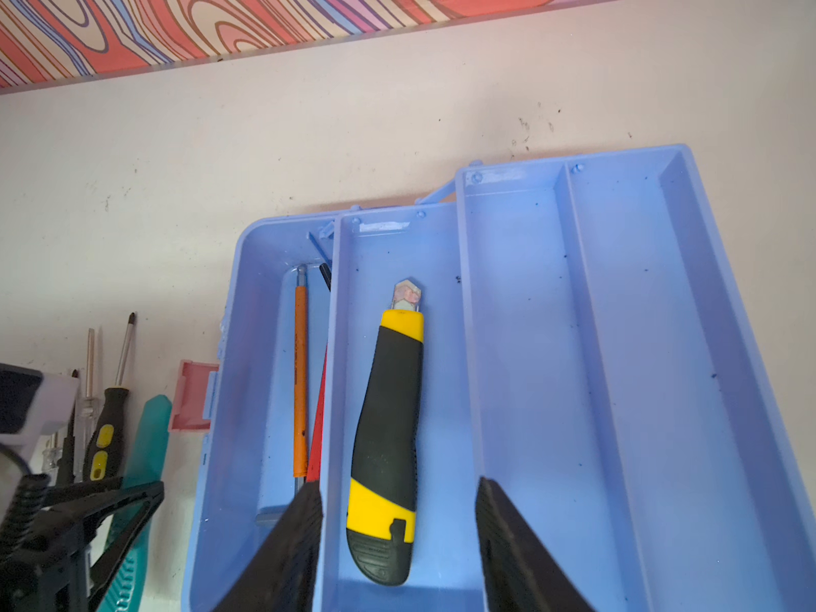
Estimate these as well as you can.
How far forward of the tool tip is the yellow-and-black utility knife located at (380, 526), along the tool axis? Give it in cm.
5.3

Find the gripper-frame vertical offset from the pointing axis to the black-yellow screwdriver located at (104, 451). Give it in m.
0.156 down

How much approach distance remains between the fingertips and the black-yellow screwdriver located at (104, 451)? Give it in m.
0.156

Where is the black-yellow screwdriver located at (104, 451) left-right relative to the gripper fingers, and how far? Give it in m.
0.251 left

